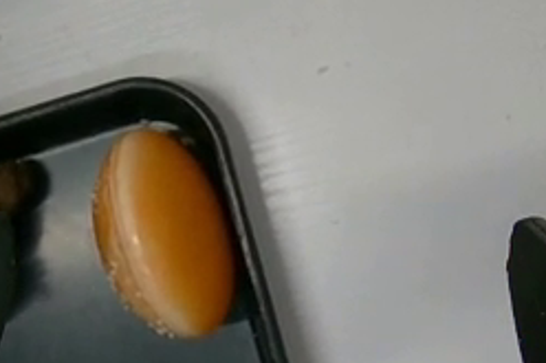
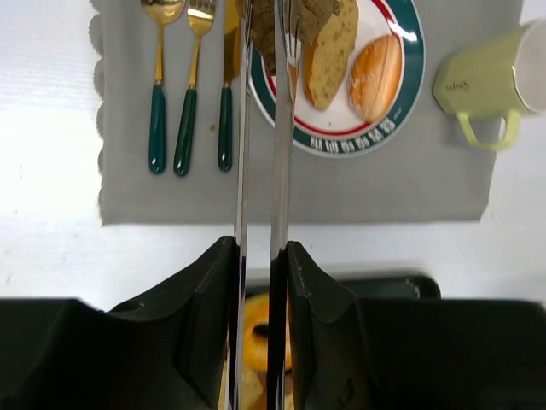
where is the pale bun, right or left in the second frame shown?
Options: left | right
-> right
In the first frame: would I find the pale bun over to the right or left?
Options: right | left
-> left
